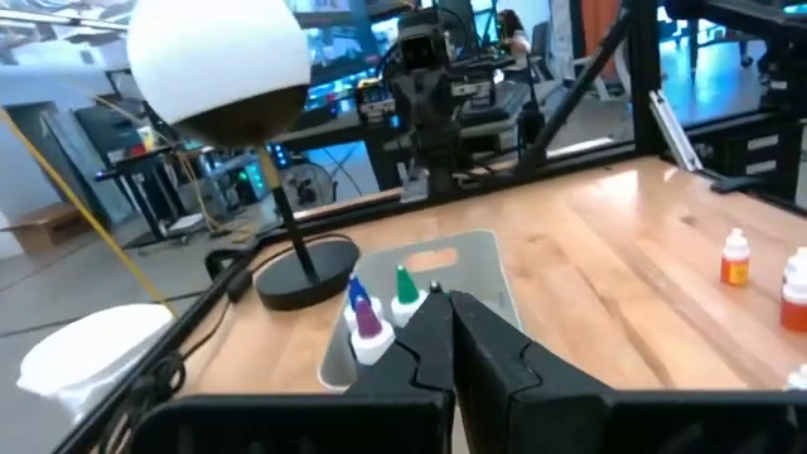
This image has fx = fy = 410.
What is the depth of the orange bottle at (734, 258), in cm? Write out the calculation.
Real size ~ 4.9 cm
Opposite edges: (733, 284), (737, 228)
Apparent size = sqrt((737 - 733)**2 + (284 - 228)**2) = 56 px
Depth = focal length * real size / apparent size = 410 * 4.9 / 56 = 35.9 cm
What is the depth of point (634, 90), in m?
0.667
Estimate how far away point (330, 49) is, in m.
1.460
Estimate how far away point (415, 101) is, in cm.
47.1
